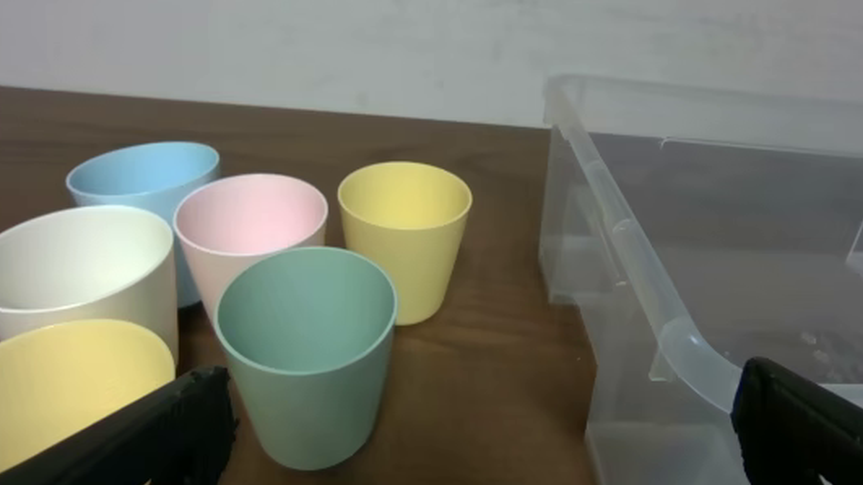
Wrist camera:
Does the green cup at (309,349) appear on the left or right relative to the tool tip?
left
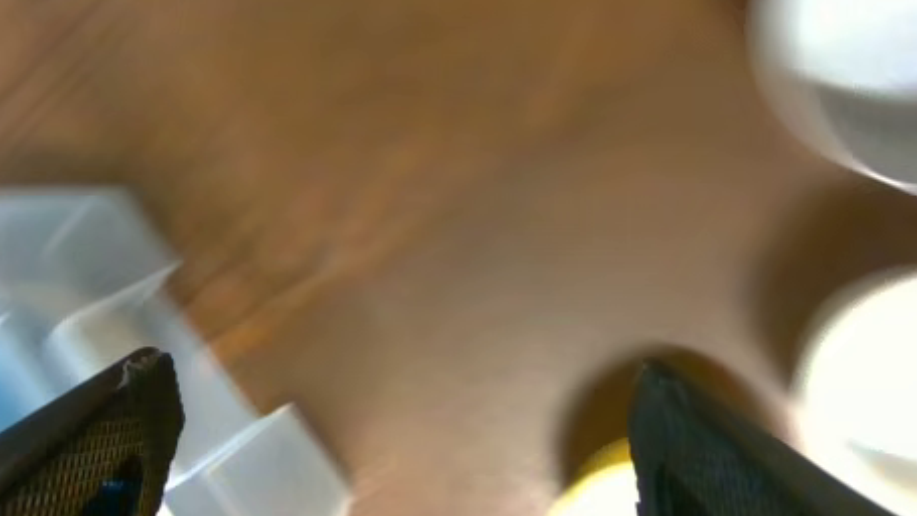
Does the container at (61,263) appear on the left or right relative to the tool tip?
left
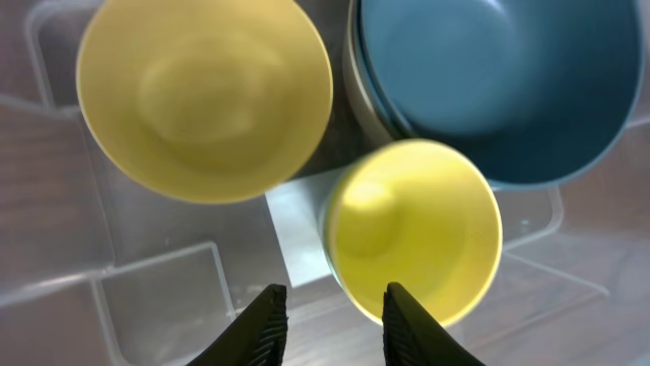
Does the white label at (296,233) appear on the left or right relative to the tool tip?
left
